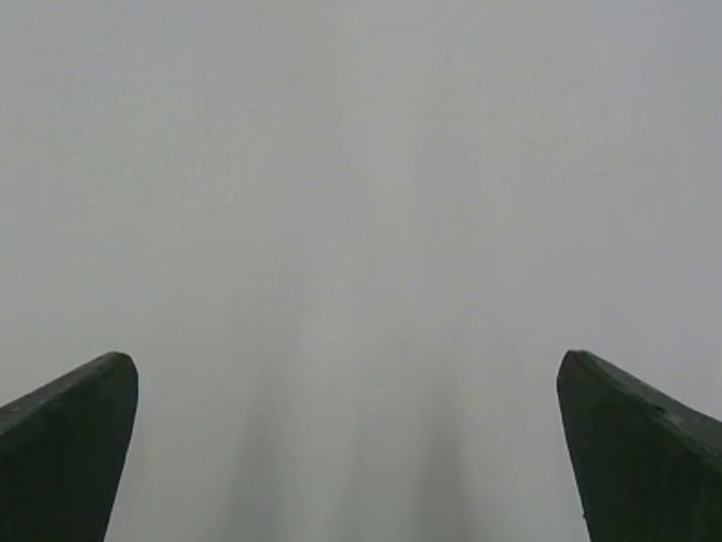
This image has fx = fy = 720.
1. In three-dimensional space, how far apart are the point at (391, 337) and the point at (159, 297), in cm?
8.3 cm.
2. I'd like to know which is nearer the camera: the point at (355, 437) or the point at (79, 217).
The point at (355, 437).
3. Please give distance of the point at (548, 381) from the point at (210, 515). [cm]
11.7 cm.
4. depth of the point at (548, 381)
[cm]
23.8 cm.
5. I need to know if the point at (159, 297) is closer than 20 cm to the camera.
No.
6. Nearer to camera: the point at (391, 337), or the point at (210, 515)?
The point at (210, 515).
